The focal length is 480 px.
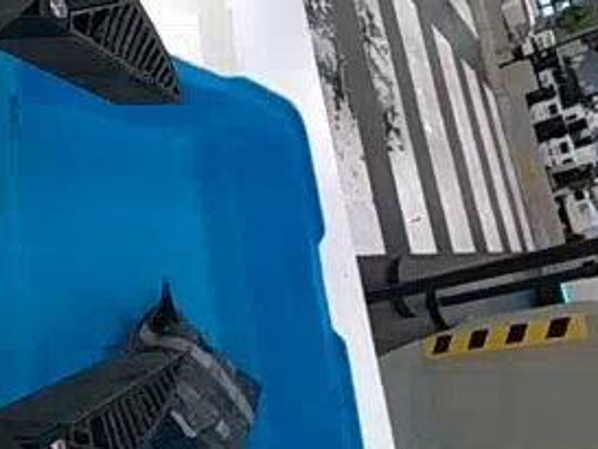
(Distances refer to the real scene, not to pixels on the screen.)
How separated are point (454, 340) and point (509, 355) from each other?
275mm

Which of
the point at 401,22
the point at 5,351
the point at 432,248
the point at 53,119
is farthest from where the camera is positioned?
the point at 401,22

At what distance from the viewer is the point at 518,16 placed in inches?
277.55

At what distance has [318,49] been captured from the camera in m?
2.363

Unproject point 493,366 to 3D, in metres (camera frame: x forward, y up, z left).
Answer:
(2.166, -0.679, -0.928)

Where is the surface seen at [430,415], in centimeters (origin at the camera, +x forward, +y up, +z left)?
(227.0, -93.8, -64.7)

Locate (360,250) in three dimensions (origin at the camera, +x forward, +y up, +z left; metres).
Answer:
(2.177, -0.121, -0.287)

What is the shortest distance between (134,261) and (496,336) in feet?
7.158

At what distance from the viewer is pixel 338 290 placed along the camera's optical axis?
531 millimetres

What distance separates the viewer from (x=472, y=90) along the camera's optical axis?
510.4 centimetres

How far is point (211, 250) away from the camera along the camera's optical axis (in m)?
0.396

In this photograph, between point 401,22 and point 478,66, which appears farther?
point 478,66

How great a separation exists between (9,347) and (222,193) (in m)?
0.220

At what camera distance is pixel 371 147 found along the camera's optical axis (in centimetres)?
256.2

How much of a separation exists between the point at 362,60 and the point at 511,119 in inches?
197.52

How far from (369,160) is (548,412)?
4.871ft

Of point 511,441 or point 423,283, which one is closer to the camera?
point 423,283

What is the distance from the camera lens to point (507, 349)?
7.010 ft

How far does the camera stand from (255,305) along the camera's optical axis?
1.318 ft

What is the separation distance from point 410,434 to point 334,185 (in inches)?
72.97

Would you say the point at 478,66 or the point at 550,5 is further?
the point at 550,5

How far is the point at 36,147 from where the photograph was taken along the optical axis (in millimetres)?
308

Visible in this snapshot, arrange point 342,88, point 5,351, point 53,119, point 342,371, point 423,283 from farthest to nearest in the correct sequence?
point 342,88, point 423,283, point 342,371, point 53,119, point 5,351
